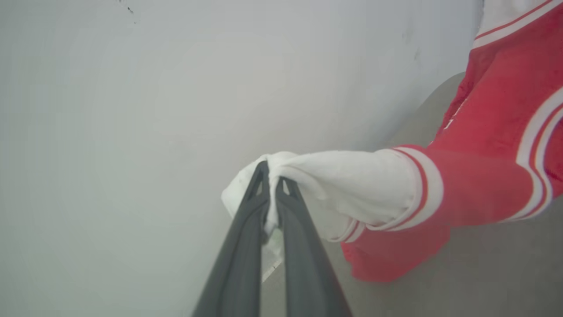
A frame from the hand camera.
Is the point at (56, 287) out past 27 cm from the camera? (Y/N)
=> Y
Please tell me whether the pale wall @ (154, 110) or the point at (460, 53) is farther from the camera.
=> point at (460, 53)
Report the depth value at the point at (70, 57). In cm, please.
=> 31.4
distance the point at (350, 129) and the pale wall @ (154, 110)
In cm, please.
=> 48.1
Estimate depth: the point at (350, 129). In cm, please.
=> 61.0
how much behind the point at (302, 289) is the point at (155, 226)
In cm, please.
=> 40.3
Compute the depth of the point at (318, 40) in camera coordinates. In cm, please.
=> 48.3
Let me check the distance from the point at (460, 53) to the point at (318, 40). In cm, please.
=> 60.2
